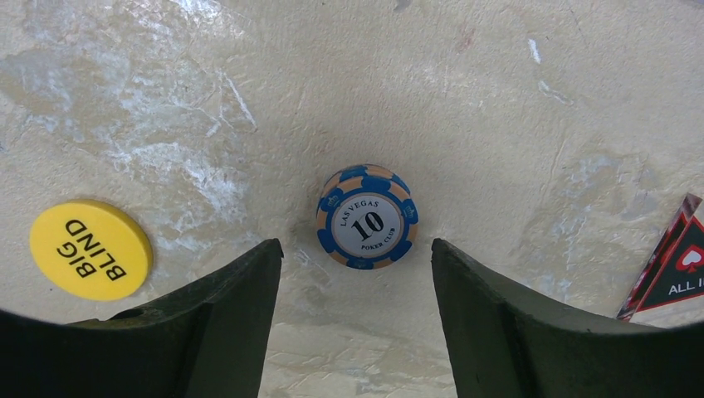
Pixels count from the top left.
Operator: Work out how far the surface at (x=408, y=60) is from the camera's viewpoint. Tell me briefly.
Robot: Somewhere near 5.4 in.
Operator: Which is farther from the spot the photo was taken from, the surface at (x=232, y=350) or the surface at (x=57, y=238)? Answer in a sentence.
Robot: The surface at (x=57, y=238), it's more distant.
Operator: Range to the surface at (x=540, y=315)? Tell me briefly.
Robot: About 2.9 in from the camera.
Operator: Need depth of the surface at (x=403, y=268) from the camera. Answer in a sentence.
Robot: It's about 6.7 in away.
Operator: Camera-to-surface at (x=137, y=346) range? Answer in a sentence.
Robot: Its depth is about 2.1 in.
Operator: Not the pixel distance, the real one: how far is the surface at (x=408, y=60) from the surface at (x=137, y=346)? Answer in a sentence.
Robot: It comes to 4.9 in.
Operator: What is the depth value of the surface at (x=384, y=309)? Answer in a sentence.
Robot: That's 7.1 in.
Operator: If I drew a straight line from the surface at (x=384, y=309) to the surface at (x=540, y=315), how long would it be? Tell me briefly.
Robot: Roughly 4.5 in.
